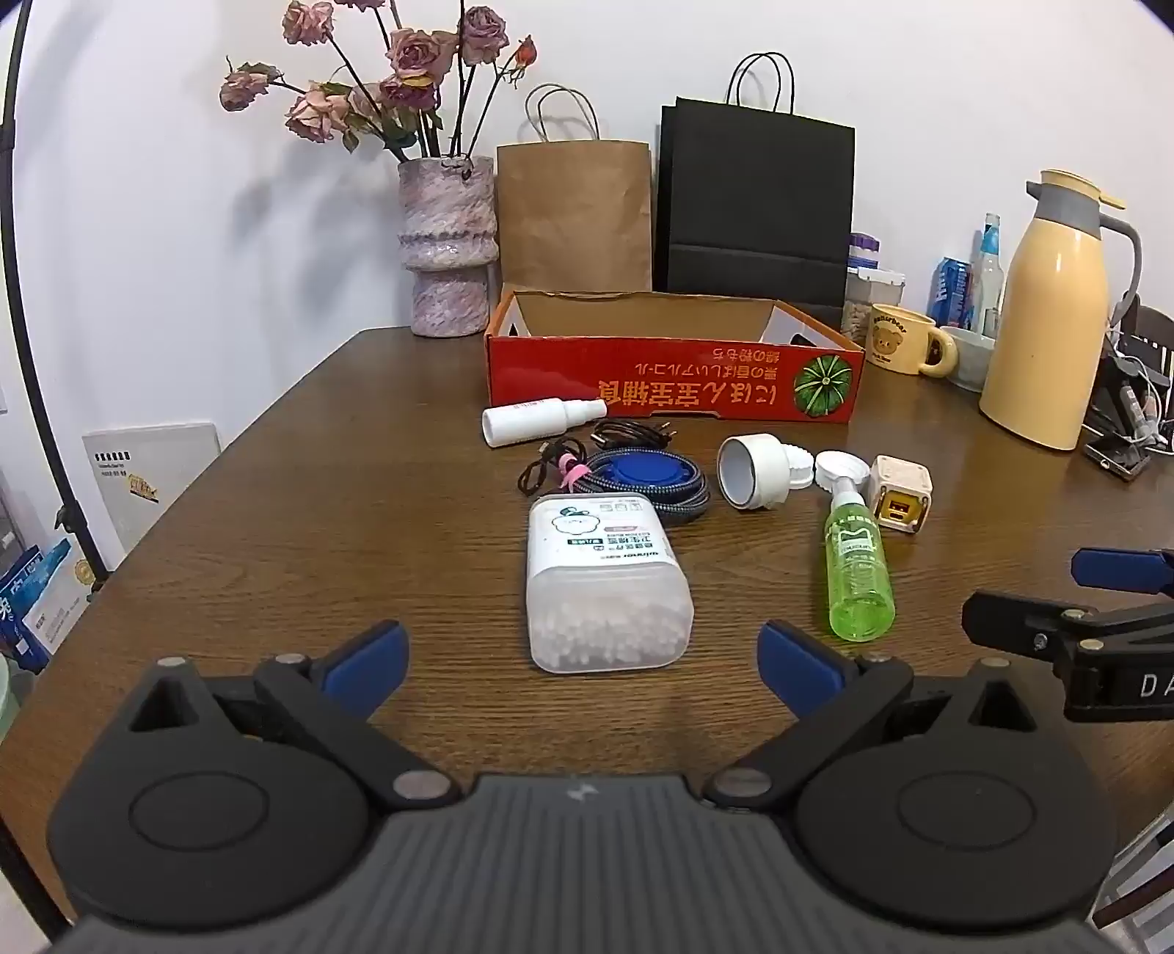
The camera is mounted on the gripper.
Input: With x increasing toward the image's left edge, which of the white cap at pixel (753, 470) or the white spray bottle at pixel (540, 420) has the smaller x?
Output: the white cap
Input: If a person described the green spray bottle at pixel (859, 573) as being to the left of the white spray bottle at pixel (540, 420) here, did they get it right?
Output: no
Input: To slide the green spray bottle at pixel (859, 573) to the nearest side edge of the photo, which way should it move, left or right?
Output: right
